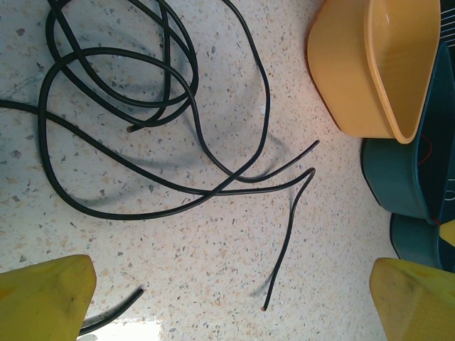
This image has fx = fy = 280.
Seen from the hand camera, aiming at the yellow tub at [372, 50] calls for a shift up.
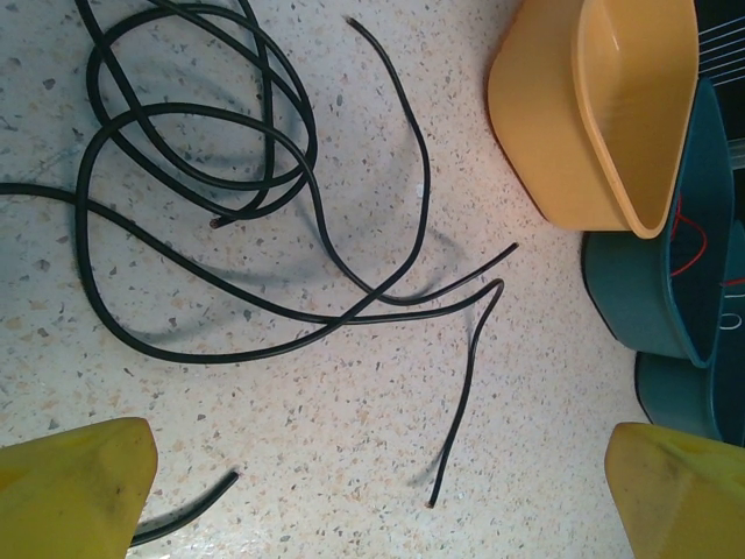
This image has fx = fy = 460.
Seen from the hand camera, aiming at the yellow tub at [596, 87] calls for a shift up.
